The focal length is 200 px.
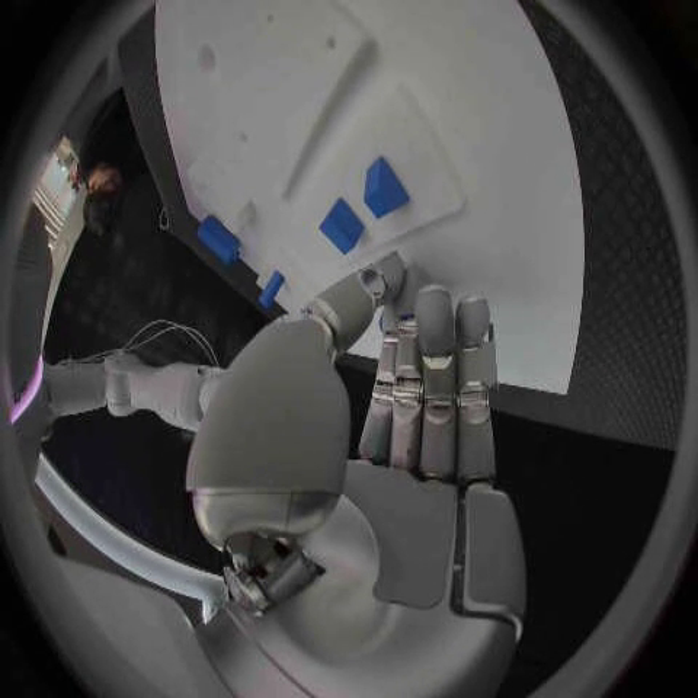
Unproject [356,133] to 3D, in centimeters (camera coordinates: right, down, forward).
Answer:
(0.2, -8.0, 7.0)

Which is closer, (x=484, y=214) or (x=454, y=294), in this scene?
(x=484, y=214)

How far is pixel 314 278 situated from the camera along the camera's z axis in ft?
0.711

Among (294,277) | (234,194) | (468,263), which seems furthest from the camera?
(294,277)

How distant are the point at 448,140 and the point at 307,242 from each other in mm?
134

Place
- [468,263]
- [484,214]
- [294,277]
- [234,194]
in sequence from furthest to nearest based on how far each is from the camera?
[294,277] > [234,194] > [468,263] > [484,214]

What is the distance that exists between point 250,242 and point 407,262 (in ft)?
0.686

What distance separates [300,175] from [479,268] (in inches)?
4.89

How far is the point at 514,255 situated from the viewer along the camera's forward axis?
0.261ft

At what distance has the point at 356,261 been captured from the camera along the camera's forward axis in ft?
0.513

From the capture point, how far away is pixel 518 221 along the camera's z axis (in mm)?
66

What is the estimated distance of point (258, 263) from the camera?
271mm

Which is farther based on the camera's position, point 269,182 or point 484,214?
point 269,182

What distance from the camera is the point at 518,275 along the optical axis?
86 millimetres

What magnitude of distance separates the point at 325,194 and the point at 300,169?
2.2cm

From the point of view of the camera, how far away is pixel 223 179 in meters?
0.138

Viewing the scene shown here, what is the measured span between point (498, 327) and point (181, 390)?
517 millimetres

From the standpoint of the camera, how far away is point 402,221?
3.85 inches

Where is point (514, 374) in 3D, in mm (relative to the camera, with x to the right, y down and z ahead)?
(152, 19, 149)

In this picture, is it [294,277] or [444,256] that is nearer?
[444,256]

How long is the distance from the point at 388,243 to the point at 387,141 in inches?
2.38

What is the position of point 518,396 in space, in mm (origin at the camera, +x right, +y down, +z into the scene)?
(197, 44, 184)

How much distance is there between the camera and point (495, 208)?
0.227 ft
